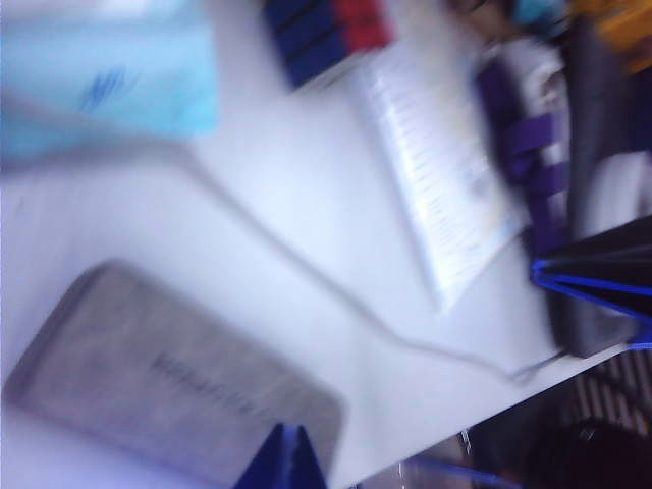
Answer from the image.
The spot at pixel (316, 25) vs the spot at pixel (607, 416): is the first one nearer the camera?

Yes.

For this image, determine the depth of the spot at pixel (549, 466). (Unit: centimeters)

103.4 centimetres.

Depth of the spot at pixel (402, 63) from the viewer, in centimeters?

42.5 centimetres.

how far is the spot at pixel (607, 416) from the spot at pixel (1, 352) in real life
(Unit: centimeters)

142.2 centimetres.

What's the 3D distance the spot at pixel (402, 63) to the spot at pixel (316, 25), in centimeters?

14.8 centimetres.

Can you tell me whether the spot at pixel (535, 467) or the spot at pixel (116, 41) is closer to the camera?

The spot at pixel (116, 41).

